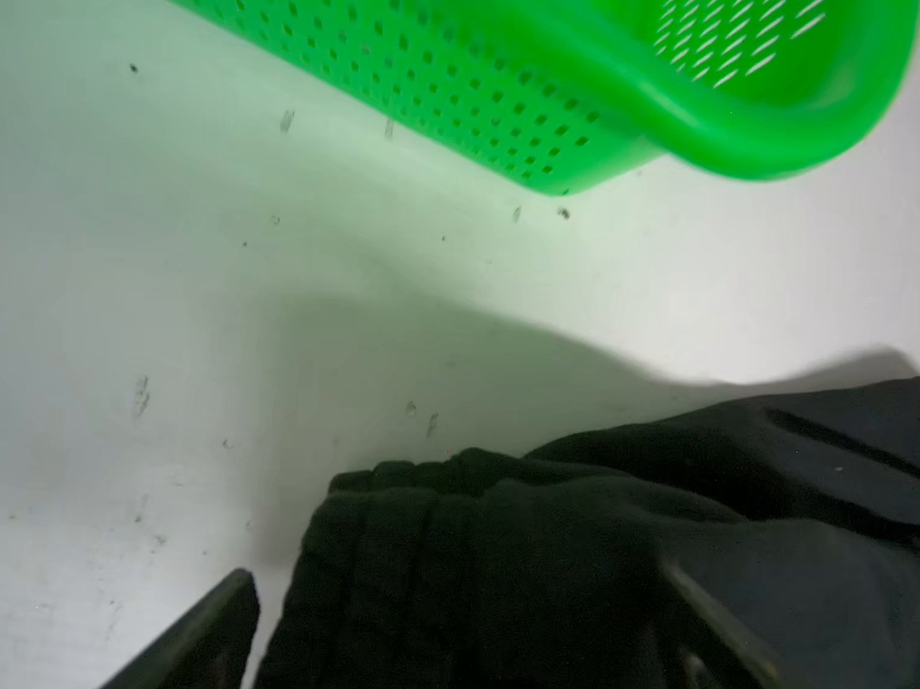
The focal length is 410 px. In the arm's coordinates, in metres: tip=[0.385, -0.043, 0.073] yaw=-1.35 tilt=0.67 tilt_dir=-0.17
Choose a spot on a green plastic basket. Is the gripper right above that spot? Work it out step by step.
Green plastic basket: at (651, 95)
Going straight down, the gripper lands at: (399, 526)
Gap right in the image ≈ 0.032 m
Gap up in the image ≈ 0.097 m
Image right, in the arm's axes = (cos(yaw), sin(yaw)) = (cos(-1.35), sin(-1.35)) = (0.219, -0.976)
Image up, in the arm's axes = (-sin(yaw), cos(yaw)) = (0.976, 0.219)
Move = gap right × image right + gap up × image up = 0.032 × (0.219, -0.976) + 0.097 × (0.976, 0.219) = (0.102, -0.010) m
New position = tip + move = (0.385, -0.043) + (0.102, -0.010) = (0.487, -0.053) m
Length of the move = √(0.102² + (-0.010)²) = 0.102 m
Lined up (within 0.02 m)? 0.102 ≥ 0.02, so no
